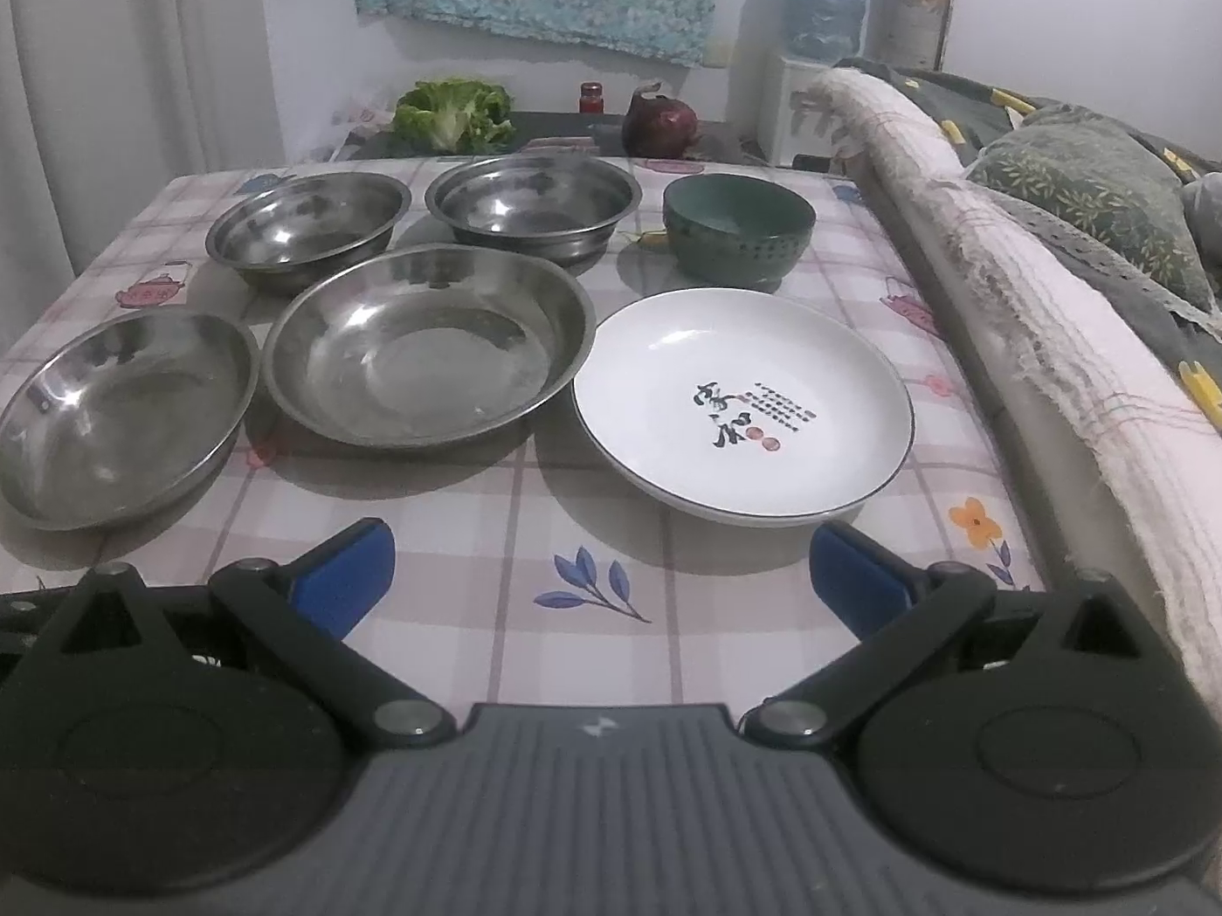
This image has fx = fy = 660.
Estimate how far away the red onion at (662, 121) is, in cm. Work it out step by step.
Real size ~ 9.8 cm
Edges: (622, 120), (700, 123)
Apparent size = sqrt((700 - 622)**2 + (123 - 120)**2) = 78 px
Distance = focal length * real size / apparent size = 660 * 9.8 / 78 = 82.9 cm
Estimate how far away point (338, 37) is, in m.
1.88
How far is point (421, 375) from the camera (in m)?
0.38
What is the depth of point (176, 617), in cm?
7.1
